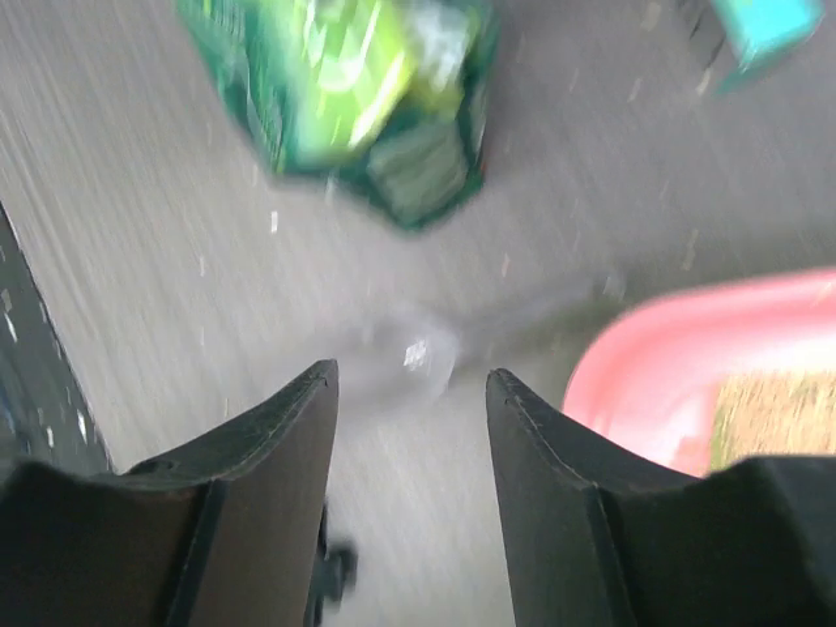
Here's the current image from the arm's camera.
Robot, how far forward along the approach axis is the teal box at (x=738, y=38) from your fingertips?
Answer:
21.0 cm
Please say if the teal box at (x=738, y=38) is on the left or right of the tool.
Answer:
Right
